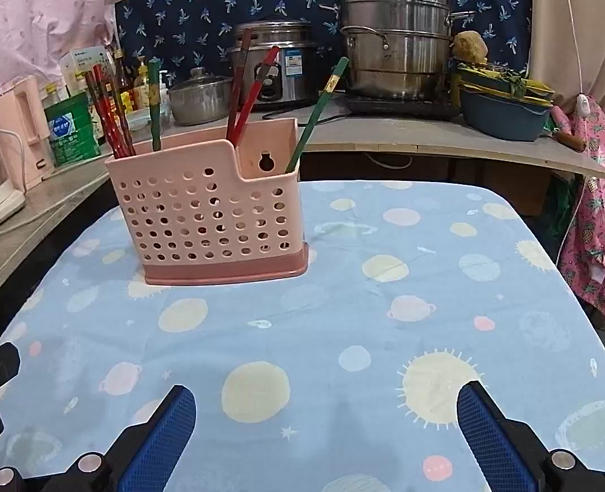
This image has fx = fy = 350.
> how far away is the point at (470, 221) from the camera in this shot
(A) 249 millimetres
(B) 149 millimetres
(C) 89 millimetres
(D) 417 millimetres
(D) 417 millimetres
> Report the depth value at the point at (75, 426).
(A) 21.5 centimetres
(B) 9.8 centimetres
(A) 21.5 centimetres
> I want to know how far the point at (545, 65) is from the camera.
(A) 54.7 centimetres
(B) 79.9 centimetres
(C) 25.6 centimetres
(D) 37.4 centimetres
(B) 79.9 centimetres
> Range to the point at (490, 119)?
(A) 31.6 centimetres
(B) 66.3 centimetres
(B) 66.3 centimetres
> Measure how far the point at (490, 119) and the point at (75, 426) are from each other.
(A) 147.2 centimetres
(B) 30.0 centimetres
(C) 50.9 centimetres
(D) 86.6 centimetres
(D) 86.6 centimetres
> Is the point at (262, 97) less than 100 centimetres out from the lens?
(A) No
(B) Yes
(B) Yes
